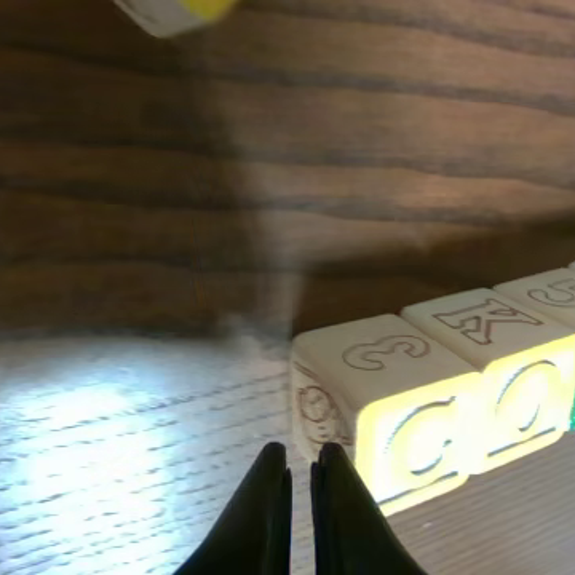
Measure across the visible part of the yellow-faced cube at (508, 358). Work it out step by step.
True size ≈ 4.0 cm
Edge pixels: (476, 290), (548, 443)
Size in pixels = √((548 - 476)² + (443 - 290)²) = 169 px
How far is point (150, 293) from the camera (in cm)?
10.1
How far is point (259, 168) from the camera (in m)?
0.102
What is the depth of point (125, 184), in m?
0.092
